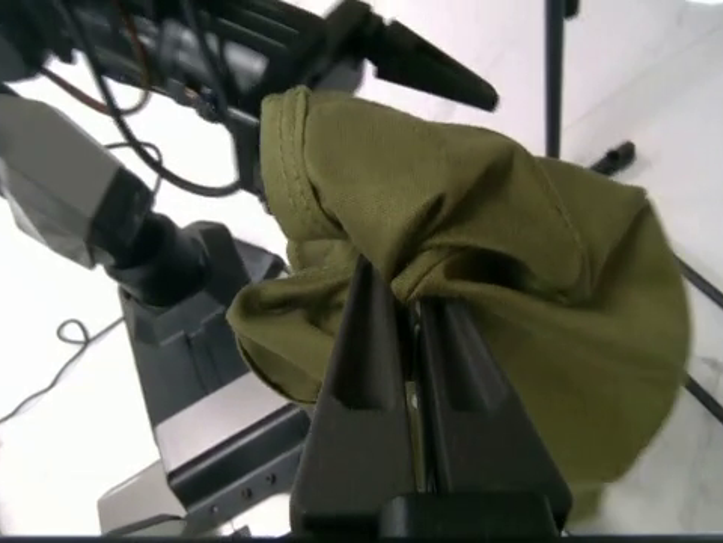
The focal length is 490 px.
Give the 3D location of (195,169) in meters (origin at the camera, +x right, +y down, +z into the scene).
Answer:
(-0.481, -0.293, 1.390)

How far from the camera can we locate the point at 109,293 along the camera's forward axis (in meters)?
1.29

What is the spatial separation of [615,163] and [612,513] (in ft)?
2.10

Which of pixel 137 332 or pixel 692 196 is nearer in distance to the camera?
pixel 137 332

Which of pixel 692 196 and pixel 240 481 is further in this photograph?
pixel 692 196

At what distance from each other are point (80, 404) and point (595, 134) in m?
1.34

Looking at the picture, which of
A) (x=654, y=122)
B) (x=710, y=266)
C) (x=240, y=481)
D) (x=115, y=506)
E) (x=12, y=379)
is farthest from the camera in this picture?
(x=12, y=379)

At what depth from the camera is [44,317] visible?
131.0cm

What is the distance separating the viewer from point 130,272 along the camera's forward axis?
476mm

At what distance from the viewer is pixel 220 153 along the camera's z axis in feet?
4.57

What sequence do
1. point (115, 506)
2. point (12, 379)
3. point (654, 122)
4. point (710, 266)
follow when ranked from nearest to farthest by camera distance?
point (115, 506)
point (710, 266)
point (654, 122)
point (12, 379)

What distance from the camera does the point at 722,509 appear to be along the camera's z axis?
0.70 metres

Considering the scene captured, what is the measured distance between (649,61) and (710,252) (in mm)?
495

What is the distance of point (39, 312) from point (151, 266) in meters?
1.09

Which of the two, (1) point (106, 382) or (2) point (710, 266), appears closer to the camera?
(2) point (710, 266)

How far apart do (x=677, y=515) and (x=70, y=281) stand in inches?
58.05

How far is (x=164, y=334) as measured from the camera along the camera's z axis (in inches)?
20.52

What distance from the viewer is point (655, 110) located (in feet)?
3.37

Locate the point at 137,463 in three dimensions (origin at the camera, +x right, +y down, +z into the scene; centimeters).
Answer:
(-48.7, 41.8, 103.9)

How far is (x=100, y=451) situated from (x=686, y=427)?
1.16 m

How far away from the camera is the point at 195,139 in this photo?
1447 millimetres

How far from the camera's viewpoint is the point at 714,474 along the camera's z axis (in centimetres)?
72.2

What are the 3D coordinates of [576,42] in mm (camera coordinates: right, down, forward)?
(521, -555, 1176)
